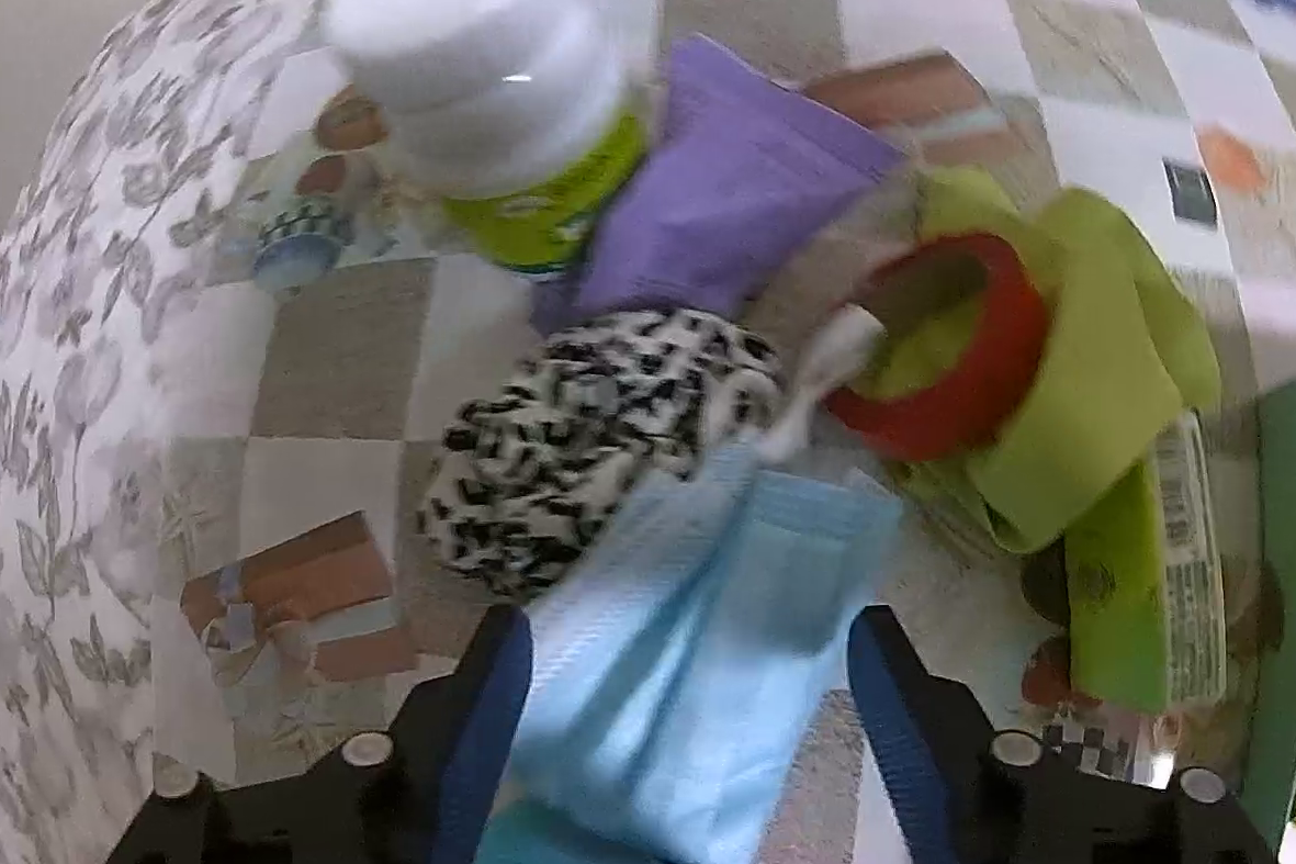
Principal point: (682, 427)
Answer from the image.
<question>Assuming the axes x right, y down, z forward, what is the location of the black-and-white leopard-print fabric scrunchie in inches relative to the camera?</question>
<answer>-0.5, -0.4, 5.5</answer>
